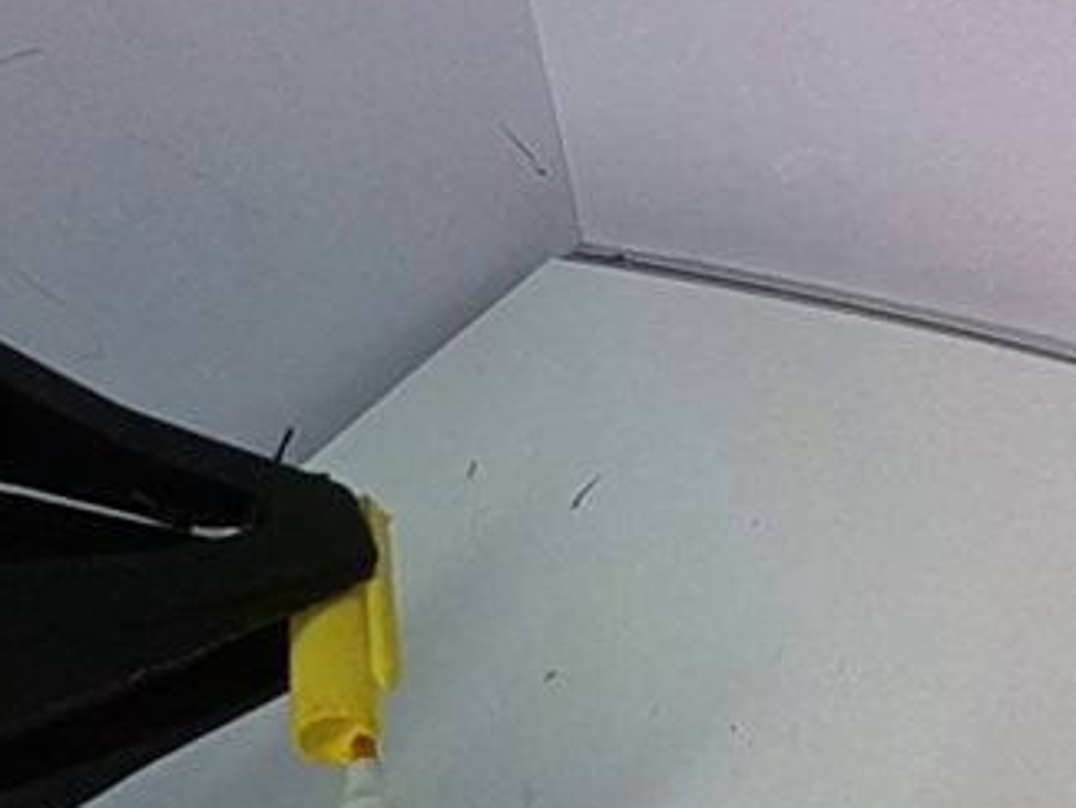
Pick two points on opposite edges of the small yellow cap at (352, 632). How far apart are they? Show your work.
Real span ≈ 1.4 cm
Edge pixels: (293, 632), (395, 632)
Span in pixels = 395 - 293 = 102 px
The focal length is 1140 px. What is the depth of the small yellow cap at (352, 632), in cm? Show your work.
Depth = focal length * real span / span in pixels = 1140 * 1.4 / 102 = 15.6 cm
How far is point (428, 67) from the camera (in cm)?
61.1
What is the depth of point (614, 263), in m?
0.701
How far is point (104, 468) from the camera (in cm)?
14.6
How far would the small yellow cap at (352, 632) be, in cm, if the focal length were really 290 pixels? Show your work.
Depth = focal length * real span / span in pixels = 290 * 1.4 / 102 = 4.0 cm
